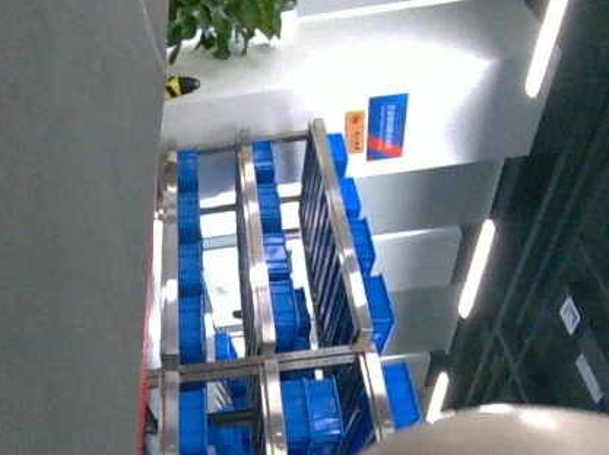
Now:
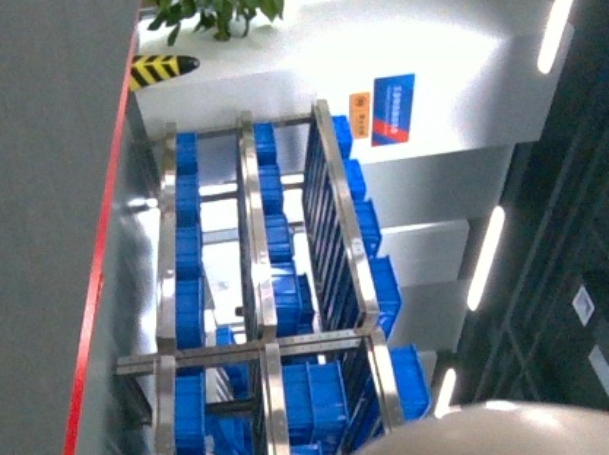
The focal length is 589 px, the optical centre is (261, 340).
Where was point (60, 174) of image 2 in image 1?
[123, 306]
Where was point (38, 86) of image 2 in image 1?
[108, 243]
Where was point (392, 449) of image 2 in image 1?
on the gripper
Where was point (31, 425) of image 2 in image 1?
out of view
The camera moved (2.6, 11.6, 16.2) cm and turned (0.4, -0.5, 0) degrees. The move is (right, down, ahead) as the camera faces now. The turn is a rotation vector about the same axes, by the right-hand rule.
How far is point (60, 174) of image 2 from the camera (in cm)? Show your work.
Match in image 1: (123, 306)
Lens distortion: small
Without the rotation = (123, 306) rotated by (-0.4, 0.5, 0) degrees = (128, 310)
Parallax in y = 310 - 174 = 136 px
Pixels from centre = 310 - 340 = -30 px
Depth = (focal length · move down - pixels from centre · move ahead) / parallax = (589 · 11.6 - (-30) · 16.2) / 136 = (6832.4 - (-486)) / 136 = 7318.4 / 136 = 53.8 cm
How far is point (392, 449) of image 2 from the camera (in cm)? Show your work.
Match in image 1: it moves with the camera, so can't triangulate
Depth ≈ 8.5 cm
